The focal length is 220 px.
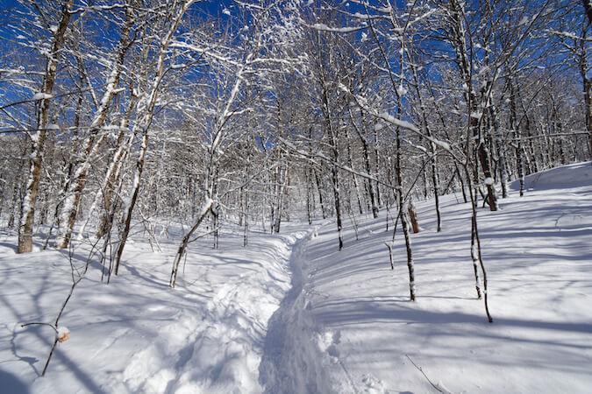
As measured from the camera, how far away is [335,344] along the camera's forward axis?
2.42 meters

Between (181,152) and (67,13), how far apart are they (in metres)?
5.00

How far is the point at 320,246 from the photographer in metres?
8.72

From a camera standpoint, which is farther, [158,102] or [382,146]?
[382,146]

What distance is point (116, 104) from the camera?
23.4ft

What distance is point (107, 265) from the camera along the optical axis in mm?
4715

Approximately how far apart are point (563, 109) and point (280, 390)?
30807mm

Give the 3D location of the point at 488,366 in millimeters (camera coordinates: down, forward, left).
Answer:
(1224, 1603, -1392)

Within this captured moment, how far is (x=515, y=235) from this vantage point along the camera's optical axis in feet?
12.1

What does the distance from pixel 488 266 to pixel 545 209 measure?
10.6 ft

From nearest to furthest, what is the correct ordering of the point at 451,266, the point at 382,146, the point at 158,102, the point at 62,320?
the point at 62,320
the point at 451,266
the point at 158,102
the point at 382,146

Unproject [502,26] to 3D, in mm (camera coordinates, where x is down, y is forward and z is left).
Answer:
(-1753, 2283, -2118)

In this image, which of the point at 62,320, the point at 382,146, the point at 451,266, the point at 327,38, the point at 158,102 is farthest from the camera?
the point at 382,146

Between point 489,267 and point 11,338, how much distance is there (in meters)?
5.39

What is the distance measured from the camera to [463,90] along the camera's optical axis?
83.7 inches

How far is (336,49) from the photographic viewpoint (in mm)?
7109

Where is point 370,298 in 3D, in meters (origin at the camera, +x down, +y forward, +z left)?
(1.40, 3.06, -1.03)

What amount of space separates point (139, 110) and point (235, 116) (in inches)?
83.9

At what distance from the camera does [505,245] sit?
11.3ft

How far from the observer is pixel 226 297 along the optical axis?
13.6 ft

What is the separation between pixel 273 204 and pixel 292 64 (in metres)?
9.31

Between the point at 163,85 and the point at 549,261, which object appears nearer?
the point at 549,261

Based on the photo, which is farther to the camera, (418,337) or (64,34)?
(64,34)
